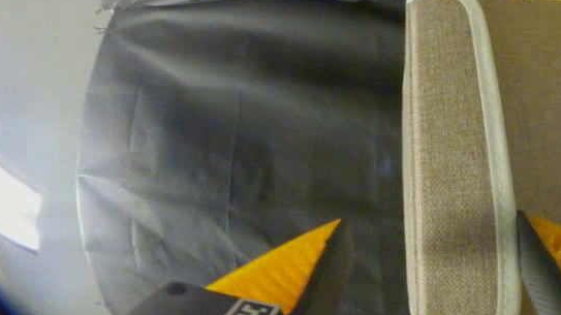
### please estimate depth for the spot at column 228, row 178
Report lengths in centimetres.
89 centimetres.

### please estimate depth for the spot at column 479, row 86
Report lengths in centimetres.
13 centimetres.

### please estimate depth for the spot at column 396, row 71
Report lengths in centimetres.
75 centimetres.

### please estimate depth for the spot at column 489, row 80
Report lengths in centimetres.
13 centimetres.

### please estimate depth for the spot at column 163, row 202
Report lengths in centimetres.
97 centimetres.

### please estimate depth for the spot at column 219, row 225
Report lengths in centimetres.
88 centimetres.

